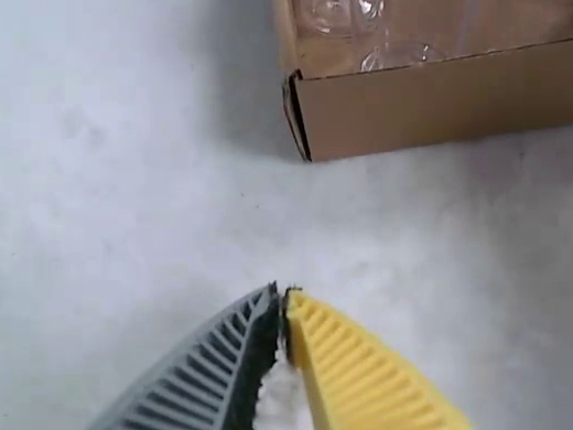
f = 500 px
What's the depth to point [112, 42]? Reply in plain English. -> Approximately 24.6 cm.
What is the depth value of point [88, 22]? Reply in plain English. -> Depth: 25.5 cm.
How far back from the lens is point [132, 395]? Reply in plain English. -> The camera is 9.3 cm from point [132, 395].
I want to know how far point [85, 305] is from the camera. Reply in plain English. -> That's 19.2 cm.
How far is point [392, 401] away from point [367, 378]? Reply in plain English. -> About 0.8 cm, straight-line.
